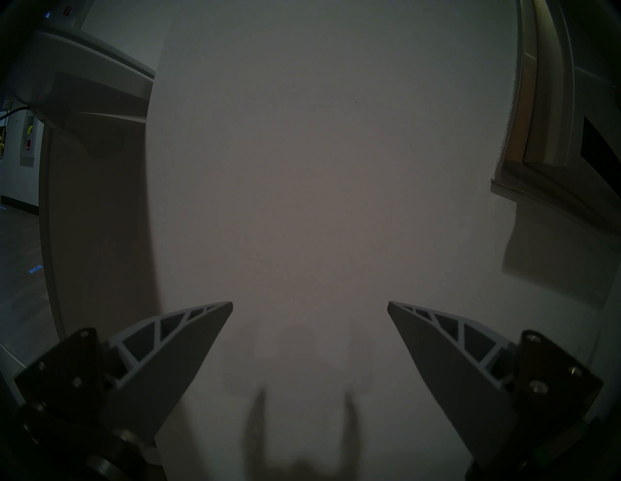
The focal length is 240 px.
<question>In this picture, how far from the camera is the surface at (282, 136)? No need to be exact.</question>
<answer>17 centimetres</answer>
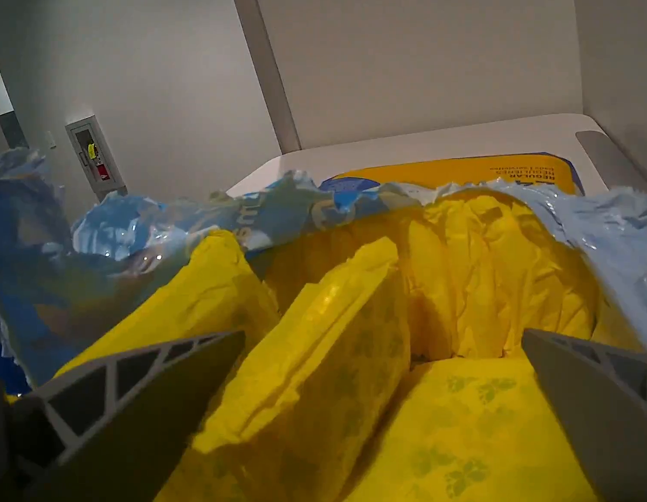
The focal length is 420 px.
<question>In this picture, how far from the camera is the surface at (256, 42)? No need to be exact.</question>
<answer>63 centimetres</answer>
